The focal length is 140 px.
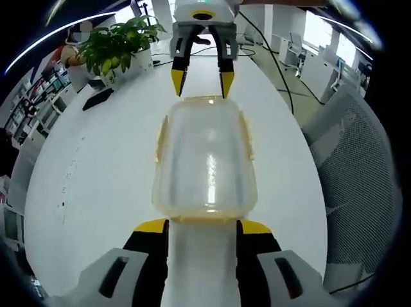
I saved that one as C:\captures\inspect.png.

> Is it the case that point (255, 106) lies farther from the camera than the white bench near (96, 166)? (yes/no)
yes
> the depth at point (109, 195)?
approx. 0.20m
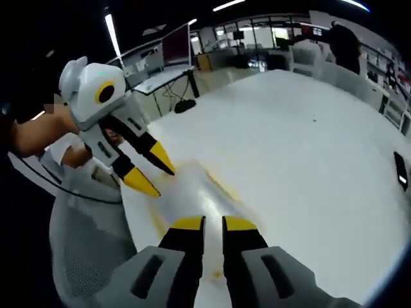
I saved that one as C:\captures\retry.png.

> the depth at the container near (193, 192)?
approx. 0.27m
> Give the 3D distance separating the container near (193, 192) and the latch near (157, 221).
approx. 0.10m
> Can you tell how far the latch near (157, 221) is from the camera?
approx. 0.24m
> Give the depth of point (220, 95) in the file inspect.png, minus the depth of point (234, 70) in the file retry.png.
-3.43m
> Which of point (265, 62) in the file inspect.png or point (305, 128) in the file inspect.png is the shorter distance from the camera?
point (305, 128) in the file inspect.png
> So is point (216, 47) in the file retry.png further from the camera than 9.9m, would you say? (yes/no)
no
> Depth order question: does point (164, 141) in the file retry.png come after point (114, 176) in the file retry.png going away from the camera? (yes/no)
no
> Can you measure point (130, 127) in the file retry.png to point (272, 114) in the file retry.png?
approx. 0.40m
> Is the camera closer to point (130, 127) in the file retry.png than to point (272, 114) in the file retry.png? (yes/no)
yes
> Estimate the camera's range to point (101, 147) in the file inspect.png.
approx. 0.27m
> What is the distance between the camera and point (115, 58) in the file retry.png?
approx. 3.54m
